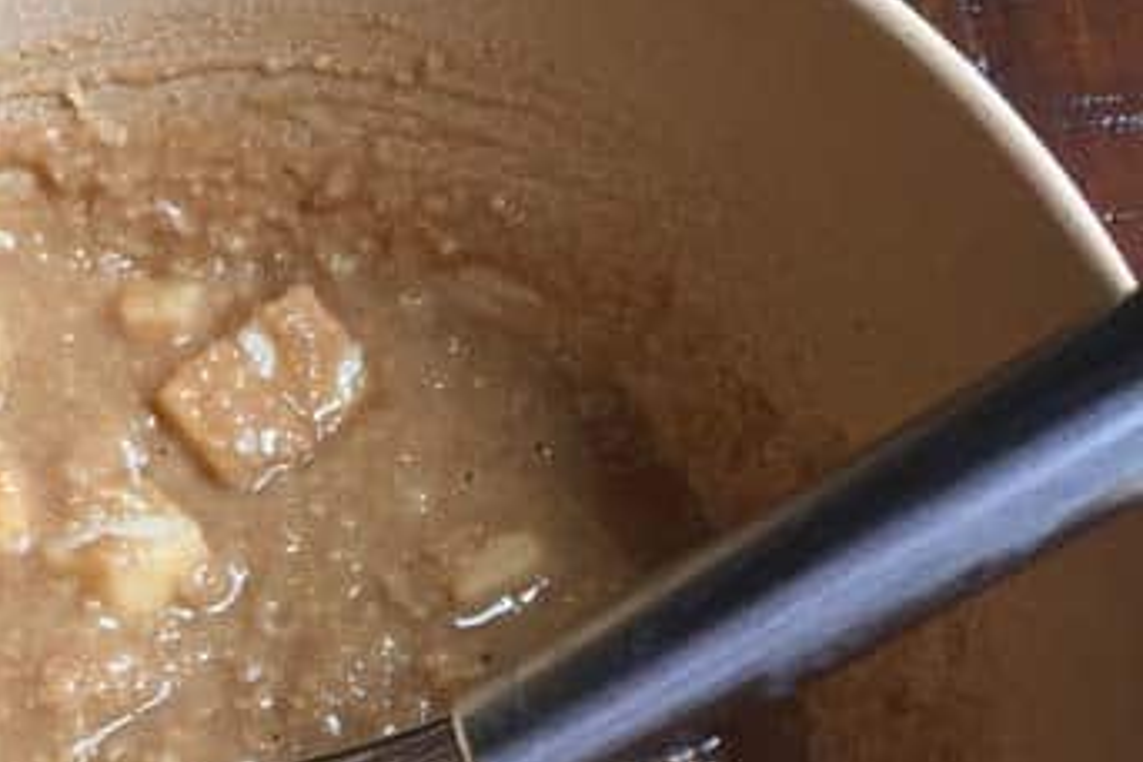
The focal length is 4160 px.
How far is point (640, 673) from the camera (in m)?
0.47
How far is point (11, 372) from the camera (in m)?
0.57
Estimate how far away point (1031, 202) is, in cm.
50.0
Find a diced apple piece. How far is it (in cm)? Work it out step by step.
Position in the image: (265, 389)
Edges: (192, 449), (345, 329)
Apparent span = √((345 - 192)² + (449 - 329)²) = 194 px
Actual span ≈ 2.7 cm
Distance = focal length · actual span / apparent span = 4160 · 2.7 / 194 = 57.9 cm
